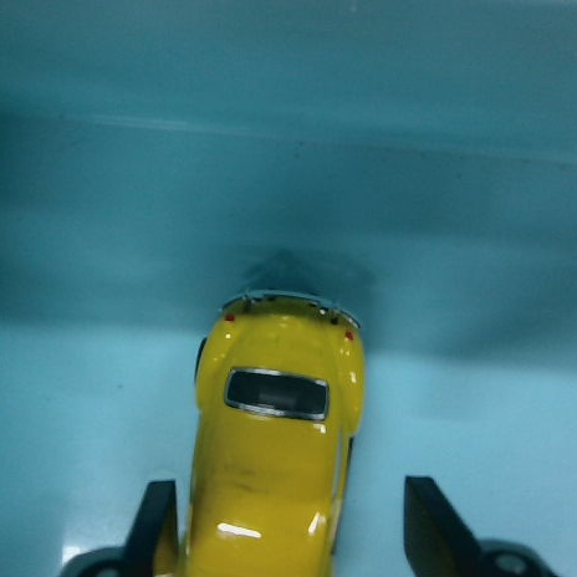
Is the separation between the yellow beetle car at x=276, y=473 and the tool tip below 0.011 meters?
No
